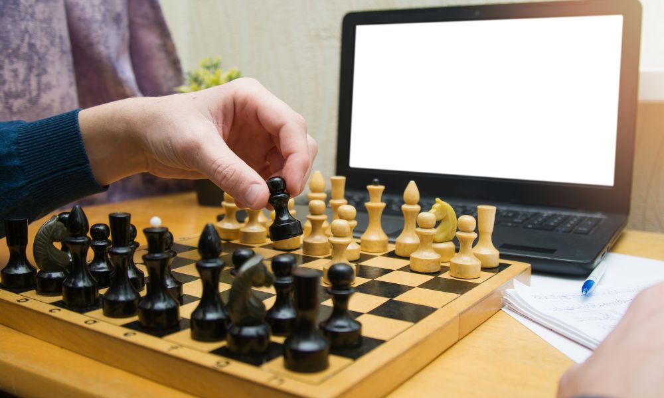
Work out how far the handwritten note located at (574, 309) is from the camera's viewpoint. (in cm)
Depth: 62.7cm.
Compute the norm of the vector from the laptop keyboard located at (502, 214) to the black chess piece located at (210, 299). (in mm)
About 415mm.
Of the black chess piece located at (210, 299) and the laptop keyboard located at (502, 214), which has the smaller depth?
The black chess piece, I think.
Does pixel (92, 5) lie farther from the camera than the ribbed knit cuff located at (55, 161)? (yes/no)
Yes
